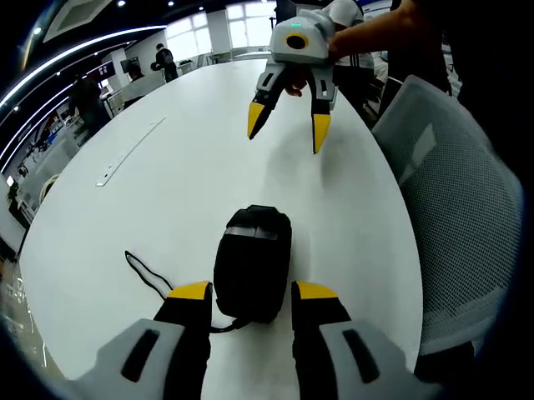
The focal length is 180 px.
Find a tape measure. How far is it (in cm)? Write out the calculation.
Location: (251, 262)
Edges: (216, 257), (289, 268)
Apparent size = √((289 - 216)² + (268 - 257)²) = 74 px
Physical size ≈ 4.2 cm
Depth = focal length · physical size / apparent size = 180 · 4.2 / 74 = 10.2 cm
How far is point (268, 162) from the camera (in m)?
0.268
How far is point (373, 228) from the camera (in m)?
0.184
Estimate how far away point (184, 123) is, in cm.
39.7
